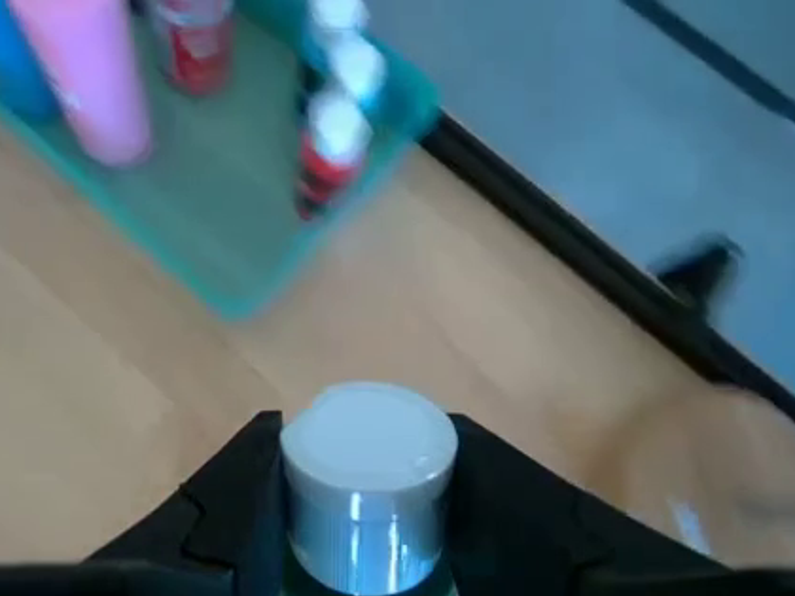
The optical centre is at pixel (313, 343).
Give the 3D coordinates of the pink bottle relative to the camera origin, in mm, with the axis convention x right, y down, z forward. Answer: (-105, -140, 278)
